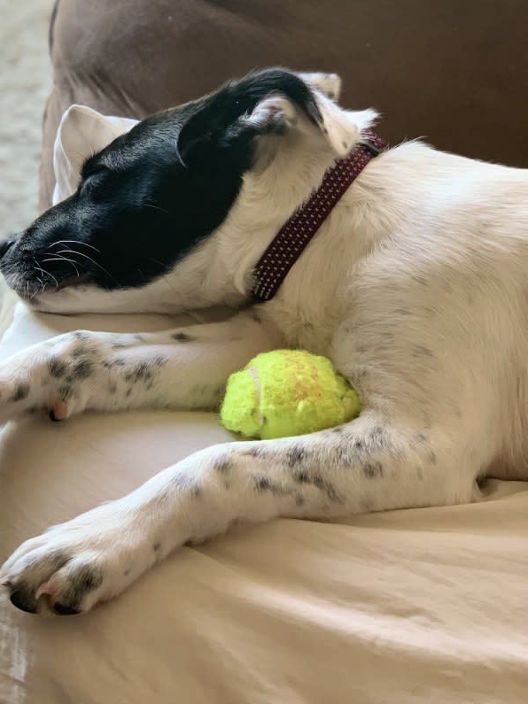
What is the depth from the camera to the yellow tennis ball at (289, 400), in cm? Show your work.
Opposite edges: (219, 416), (358, 396)
Actual span across the line of sight ≈ 6.5 cm
Span in the image = sqrt((358 - 219)^2 + (416 - 396)^2) = 140 px
Focal length ≈ 930 px
Distance from the camera = focal length * actual span / span in the image = 930 * 6.5 / 140 = 43.2 cm
